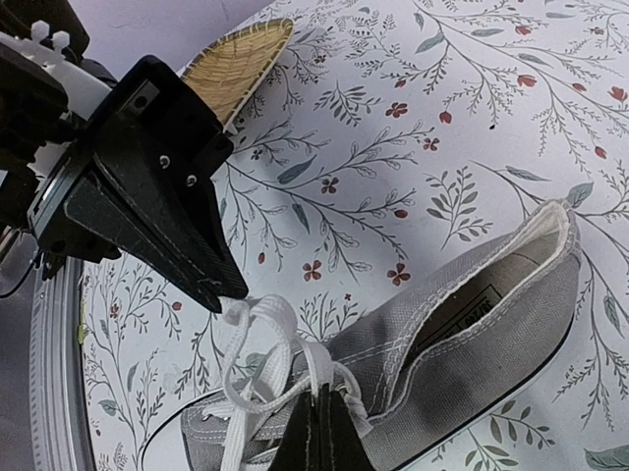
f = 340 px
In the left-right direction, the woven basket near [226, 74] is displaced from the claw by 4.3 inches to the left.
From the hand's current position, the grey shoe is to the right.
The grey shoe lies ahead of the gripper tips, along the gripper axis, by 0.9 inches.
The approach-axis offset between the TCP and the woven basket is 14.1 inches.
Seen from the wrist camera, the woven basket sits off the gripper axis vertically, at 4.2 inches up.
